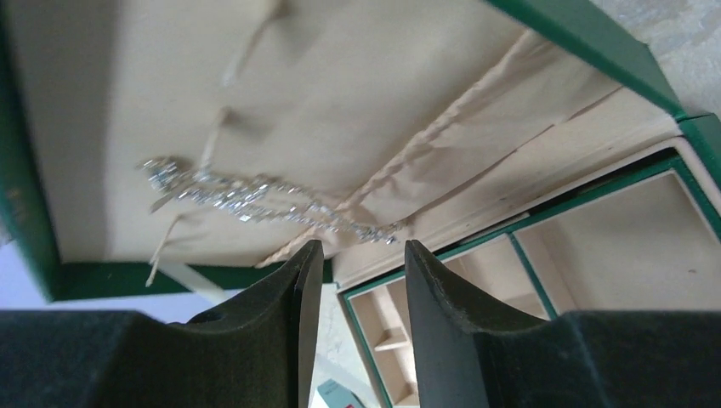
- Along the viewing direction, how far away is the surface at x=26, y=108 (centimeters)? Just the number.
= 8.7
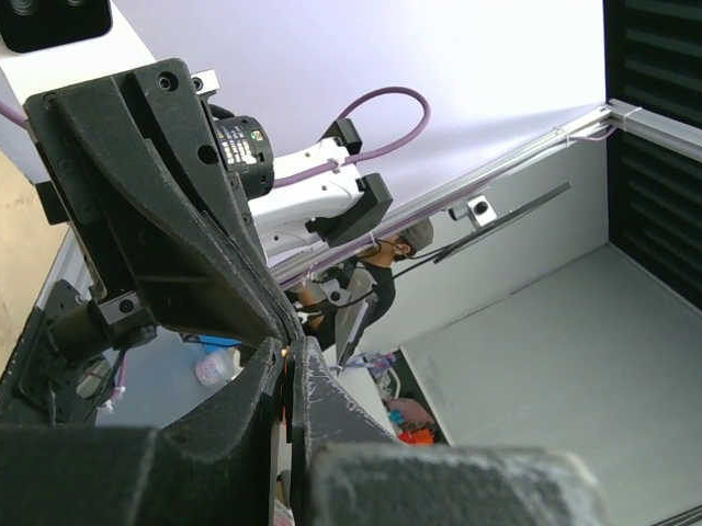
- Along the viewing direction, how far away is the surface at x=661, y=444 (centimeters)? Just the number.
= 246.5
